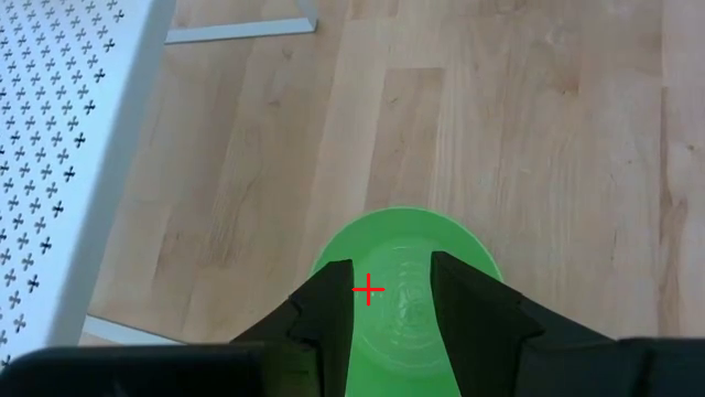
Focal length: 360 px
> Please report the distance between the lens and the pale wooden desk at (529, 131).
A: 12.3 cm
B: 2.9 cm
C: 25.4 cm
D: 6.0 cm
C
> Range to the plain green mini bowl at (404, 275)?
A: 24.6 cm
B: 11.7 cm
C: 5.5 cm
A
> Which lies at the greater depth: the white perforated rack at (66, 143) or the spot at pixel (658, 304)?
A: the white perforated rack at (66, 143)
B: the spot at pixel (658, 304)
B
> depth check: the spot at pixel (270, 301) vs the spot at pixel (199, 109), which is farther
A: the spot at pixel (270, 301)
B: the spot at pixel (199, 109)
B
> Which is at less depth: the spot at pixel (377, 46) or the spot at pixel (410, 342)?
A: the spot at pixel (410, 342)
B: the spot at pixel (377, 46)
A
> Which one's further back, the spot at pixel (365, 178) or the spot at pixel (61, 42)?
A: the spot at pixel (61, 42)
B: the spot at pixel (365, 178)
B
